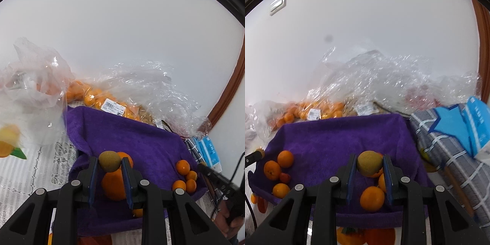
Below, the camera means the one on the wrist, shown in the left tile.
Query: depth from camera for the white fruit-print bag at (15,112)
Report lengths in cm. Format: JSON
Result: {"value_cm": 15.4}
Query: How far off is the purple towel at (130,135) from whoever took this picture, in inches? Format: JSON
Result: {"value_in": 11.0}
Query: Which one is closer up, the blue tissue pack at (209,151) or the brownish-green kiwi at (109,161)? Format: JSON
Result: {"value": "brownish-green kiwi"}
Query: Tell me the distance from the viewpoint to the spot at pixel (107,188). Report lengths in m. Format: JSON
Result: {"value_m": 0.129}
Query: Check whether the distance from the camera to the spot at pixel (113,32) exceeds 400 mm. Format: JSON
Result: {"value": false}
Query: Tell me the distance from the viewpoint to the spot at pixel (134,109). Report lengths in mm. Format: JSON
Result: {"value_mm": 340}
